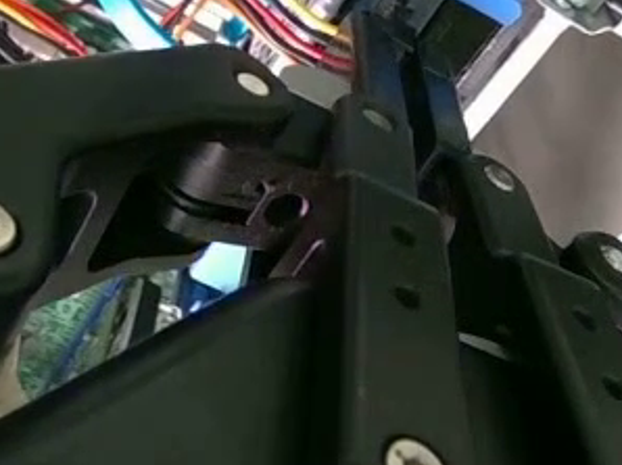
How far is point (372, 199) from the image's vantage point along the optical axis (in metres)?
0.097

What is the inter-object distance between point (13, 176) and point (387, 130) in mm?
62

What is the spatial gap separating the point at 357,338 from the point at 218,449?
16 millimetres

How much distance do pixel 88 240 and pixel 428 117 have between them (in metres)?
0.064

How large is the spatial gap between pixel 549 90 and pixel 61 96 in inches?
8.45

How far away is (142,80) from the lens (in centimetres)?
9.9

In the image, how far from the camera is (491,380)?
92 mm

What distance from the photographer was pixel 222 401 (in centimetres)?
7.3

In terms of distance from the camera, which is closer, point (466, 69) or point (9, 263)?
point (9, 263)

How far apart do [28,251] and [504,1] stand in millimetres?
104

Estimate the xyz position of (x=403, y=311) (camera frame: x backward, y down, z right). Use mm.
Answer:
(-83, 8, 9)

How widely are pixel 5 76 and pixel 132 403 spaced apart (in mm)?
41

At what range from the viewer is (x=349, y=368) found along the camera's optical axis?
74 millimetres

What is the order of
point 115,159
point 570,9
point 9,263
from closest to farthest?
point 9,263, point 115,159, point 570,9

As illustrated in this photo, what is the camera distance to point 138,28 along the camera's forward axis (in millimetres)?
158

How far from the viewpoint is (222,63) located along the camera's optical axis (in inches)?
4.38

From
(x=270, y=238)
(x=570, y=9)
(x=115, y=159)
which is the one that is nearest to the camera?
(x=115, y=159)

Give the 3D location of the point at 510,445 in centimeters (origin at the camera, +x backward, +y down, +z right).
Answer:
(-8.5, 2.1, 2.0)

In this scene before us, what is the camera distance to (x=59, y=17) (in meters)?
0.313

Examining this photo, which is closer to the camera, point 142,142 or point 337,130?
point 142,142

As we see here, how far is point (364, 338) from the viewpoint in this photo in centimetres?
7.7

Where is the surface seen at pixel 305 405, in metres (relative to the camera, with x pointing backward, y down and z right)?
(-0.077, 0.015, 0.000)
